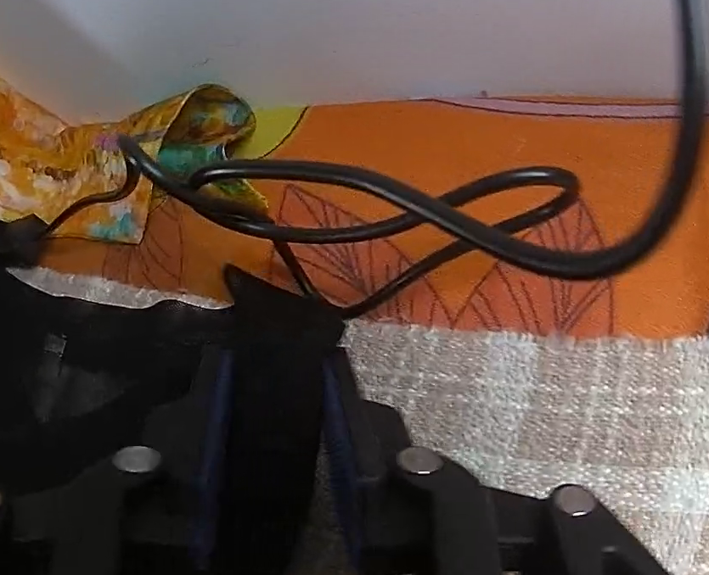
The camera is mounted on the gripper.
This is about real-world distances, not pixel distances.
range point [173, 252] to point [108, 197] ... 47 mm
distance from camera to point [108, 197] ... 192 mm
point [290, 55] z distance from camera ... 159 mm
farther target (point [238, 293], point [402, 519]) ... Point [238, 293]
